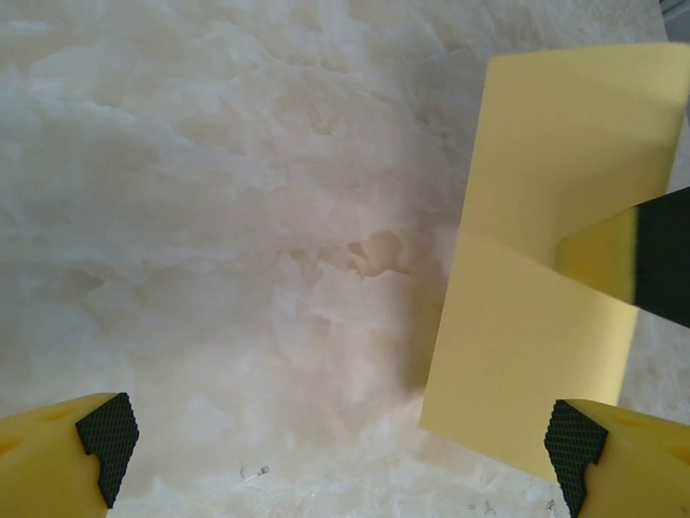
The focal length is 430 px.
Q1. Check: the spot at (610, 249) nearer than 9 inches to camera? Yes or no?
A1. Yes.

Q2. how far apart the spot at (305, 148) and the sheet at pixel (539, 216)
In inches, please. Write numbers in words.
A2. Five inches.

Q3. I need the actual distance from the spot at (294, 368) to the spot at (610, 249), not the on-screen one. In inches, please. Write numbers in words.
A3. Six inches.

Q4. Give me the depth of the spot at (564, 29). In inches, please. Write numbers in words.
A4. Seventeen inches.

Q5. Range to the sheet at pixel (539, 216) (inches)? Write numbers in words.
A5. Seven inches.

